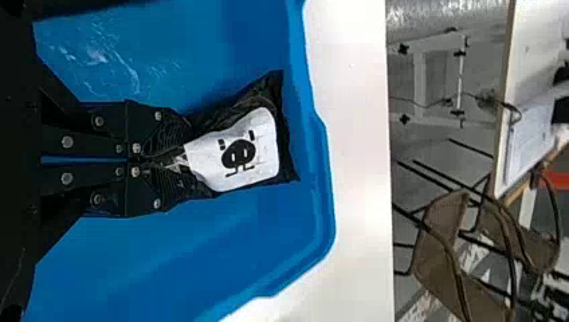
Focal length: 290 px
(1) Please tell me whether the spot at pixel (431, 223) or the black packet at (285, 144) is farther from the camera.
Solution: The spot at pixel (431, 223).
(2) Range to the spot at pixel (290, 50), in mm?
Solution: About 196 mm.
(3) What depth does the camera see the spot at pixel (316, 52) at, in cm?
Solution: About 29.4 cm.
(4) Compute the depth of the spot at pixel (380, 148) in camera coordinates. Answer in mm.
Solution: About 397 mm.
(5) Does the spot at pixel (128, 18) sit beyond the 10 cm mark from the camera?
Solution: Yes.
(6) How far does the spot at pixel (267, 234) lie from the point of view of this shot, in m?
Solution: About 0.268 m.
